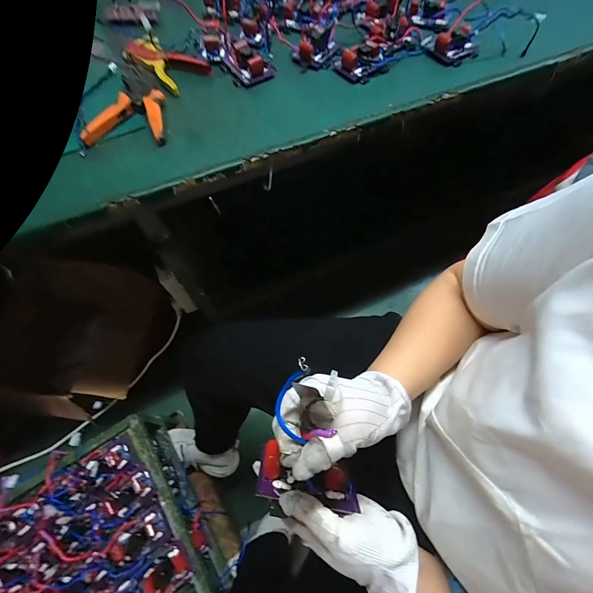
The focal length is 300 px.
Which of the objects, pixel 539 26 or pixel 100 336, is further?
pixel 100 336

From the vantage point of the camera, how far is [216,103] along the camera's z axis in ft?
1.858

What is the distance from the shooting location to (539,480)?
180mm

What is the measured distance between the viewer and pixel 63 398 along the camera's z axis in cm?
75.0

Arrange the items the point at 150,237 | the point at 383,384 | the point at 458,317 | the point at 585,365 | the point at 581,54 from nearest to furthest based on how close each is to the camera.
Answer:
the point at 585,365
the point at 383,384
the point at 458,317
the point at 150,237
the point at 581,54

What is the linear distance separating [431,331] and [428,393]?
2.73 inches

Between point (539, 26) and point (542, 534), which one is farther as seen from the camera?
point (539, 26)

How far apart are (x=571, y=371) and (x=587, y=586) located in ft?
0.350

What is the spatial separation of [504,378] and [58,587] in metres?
0.766

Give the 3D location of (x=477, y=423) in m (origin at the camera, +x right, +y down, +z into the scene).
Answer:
(0.131, 0.092, 0.216)

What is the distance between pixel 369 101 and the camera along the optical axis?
58.6 centimetres

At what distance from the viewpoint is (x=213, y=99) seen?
567mm

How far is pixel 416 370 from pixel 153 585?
60.1 cm

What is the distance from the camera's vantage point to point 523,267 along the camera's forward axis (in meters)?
0.247

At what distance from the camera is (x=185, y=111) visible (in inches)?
21.82

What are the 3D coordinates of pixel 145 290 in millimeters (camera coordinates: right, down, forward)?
(-543, -22, 1071)

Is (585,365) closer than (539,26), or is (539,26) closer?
(585,365)

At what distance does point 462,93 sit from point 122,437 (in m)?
0.960

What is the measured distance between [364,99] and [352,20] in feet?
0.601

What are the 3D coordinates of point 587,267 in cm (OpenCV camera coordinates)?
(16.9, -1.7, 17.3)

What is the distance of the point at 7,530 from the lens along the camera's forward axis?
1.838ft

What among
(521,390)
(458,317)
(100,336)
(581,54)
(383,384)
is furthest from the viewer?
(100,336)

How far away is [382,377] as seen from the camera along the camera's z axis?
28.3cm
